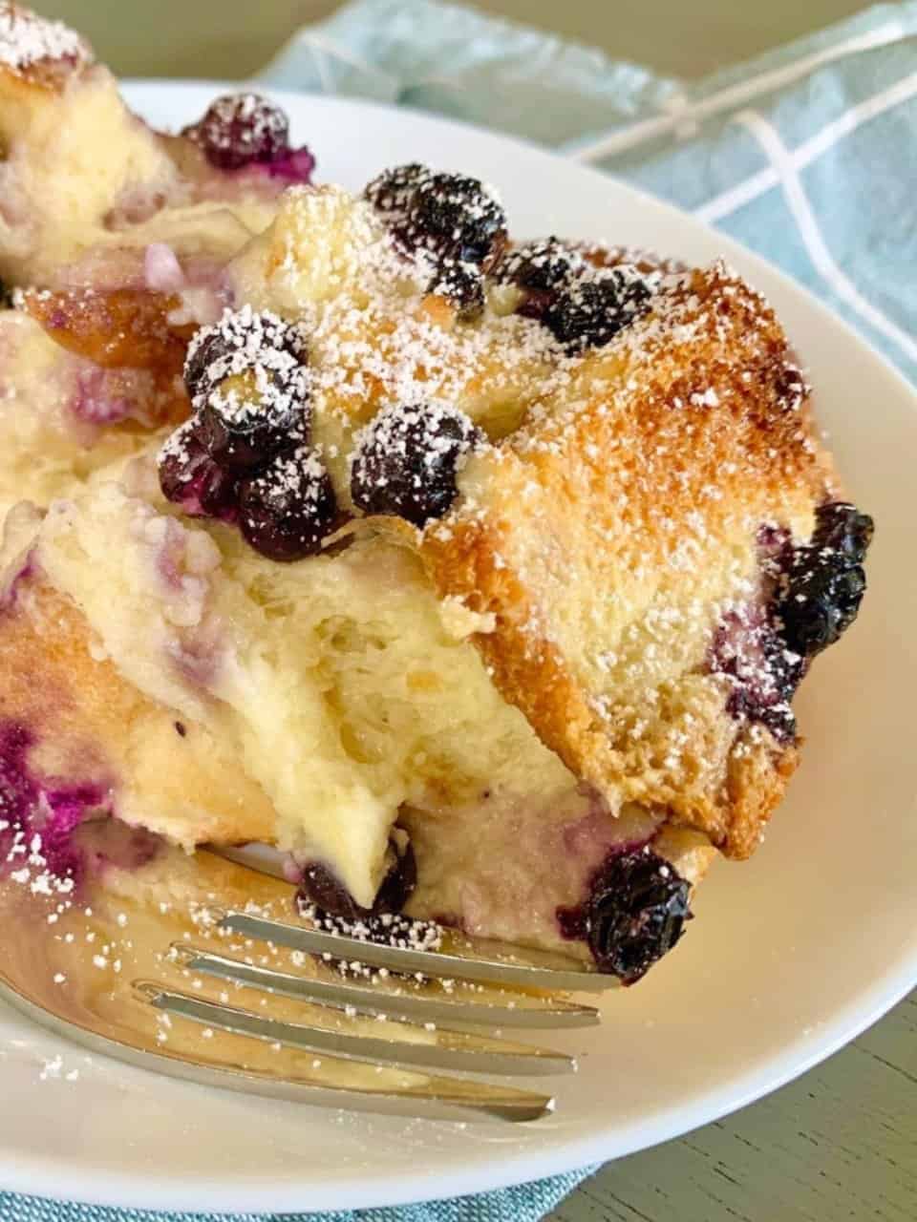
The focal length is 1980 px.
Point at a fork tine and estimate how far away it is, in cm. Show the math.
Location: (365, 1046)
Edges: (138, 991), (573, 1068)
Apparent size = √((573 − 138)² + (1068 − 991)²) = 442 px
True size ≈ 4.4 cm
Distance from the camera = focal length × true size ÷ apparent size = 1980 × 4.4 ÷ 442 = 19.7 cm
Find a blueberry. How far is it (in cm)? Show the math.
Location: (824, 579)
Edges: (798, 653), (850, 505)
Apparent size = √((850 − 798)² + (653 − 505)²) = 157 px
True size ≈ 1.7 cm
Distance from the camera = focal length × true size ÷ apparent size = 1980 × 1.7 ÷ 157 = 21.4 cm
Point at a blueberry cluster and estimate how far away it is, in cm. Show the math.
Location: (252, 436)
Edges: (230, 312), (271, 558)
Apparent size = √((271 − 230)² + (558 − 312)²) = 249 px
True size ≈ 2.6 cm
Distance from the camera = focal length × true size ÷ apparent size = 1980 × 2.6 ÷ 249 = 20.7 cm
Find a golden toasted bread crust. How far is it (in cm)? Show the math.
Location: (646, 554)
Edges: (616, 798), (680, 280)
Apparent size = √((680 − 616)² + (798 − 280)²) = 522 px
True size ≈ 5.5 cm
Distance from the camera = focal length × true size ÷ apparent size = 1980 × 5.5 ÷ 522 = 20.9 cm
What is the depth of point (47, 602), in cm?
21.4
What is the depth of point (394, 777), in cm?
21.8
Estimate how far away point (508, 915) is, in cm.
21.1
